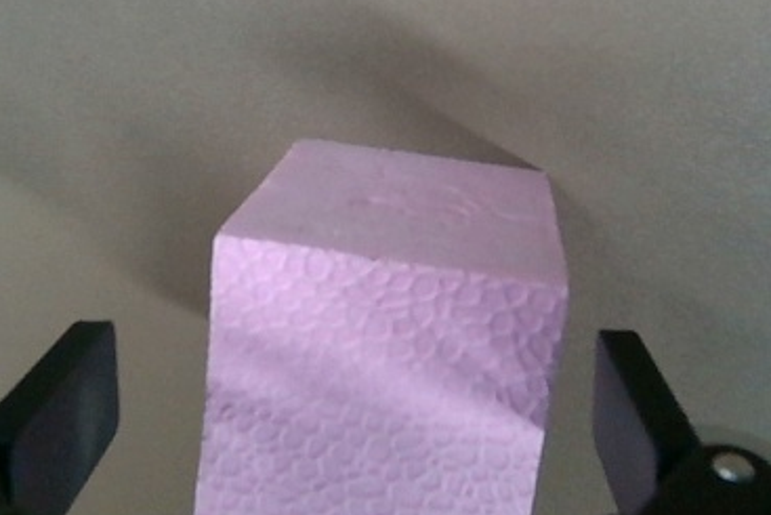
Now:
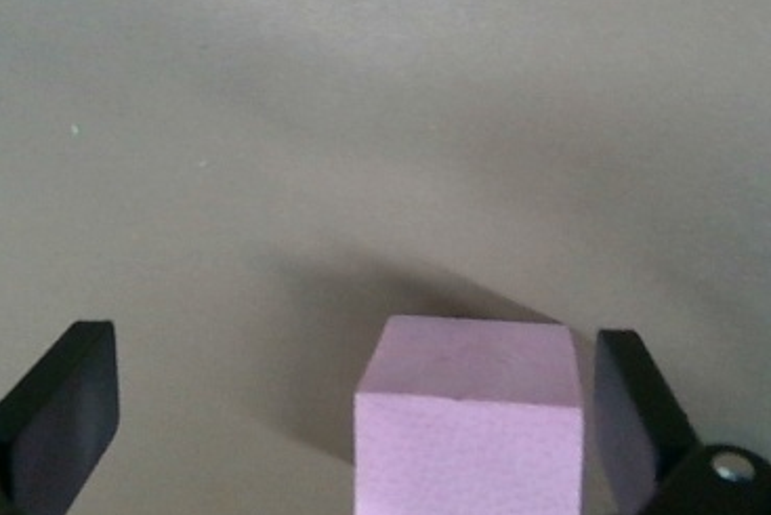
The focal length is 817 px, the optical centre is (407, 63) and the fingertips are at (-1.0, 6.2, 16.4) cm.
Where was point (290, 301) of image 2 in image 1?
[160, 109]
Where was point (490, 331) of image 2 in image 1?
[436, 169]
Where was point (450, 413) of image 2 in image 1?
[365, 273]
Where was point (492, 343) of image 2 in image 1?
[438, 186]
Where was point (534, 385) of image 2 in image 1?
[494, 247]
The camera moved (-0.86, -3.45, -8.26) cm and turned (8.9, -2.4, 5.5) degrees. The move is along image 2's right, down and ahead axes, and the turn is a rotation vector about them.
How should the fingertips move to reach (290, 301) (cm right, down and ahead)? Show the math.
Match in image 1: (160, 109)
Lens distortion: small
Corrected for the turn = (160, 109) rotated by (-8.9, 2.4, -5.5) degrees = (203, 259)
Disparity in x = 203 - 290 = -87 px
Pixels from centre = 203 - 407 = -204 px
Depth = (focal length * move right - pixels from centre * move ahead) / disparity = (817 * (-0.86) - (-204) * (-8.26)) / (-87) = (-702.62 - 1685.04) / (-87) = -2387.66 / (-87) = 27.4 cm
Right of the camera = (x - centre x) * depth / focal length = (290 - 407) * 27.4 / 817 = -3.9 cm
Down from the camera = (y - centre y) * depth / focal length = (301 - 63) * 27.4 / 817 = 8.0 cm
Offset = (right, down, depth) - fingertips = (-3.9, 8.0, 27.4) - (-1.0, 6.2, 16.4) = (-2.9, 1.8, 11.0) cm
Is that point where the fingertips would close? no
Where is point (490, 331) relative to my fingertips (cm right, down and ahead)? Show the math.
Match in image 1: (436, 169)
Lens distortion: small
Corrected for the turn = (436, 169) rotated by (-8.9, 2.4, -5.5) degrees = (489, 297)
Disparity in y = 297 - 331 = -34 px
Pixels from centre = 297 - 63 = 234 px
Depth = (focal length * move down - pixels from centre * move ahead) / disparity = (817 * (-3.45) - 234 * (-8.26)) / (-34) = (-2818.65 - (-1932.84)) / (-34) = -885.81 / (-34) = 26.1 cm
Right of the camera = (x - centre x) * depth / focal length = (490 - 407) * 26.1 / 817 = 2.7 cm
Down from the camera = (y - centre y) * depth / focal length = (331 - 63) * 26.1 / 817 = 8.6 cm
Offset = (right, down, depth) - fingertips = (2.7, 8.6, 26.1) - (-1.0, 6.2, 16.4) = (3.7, 2.4, 9.7) cm
Is that point where the fingertips would close? no
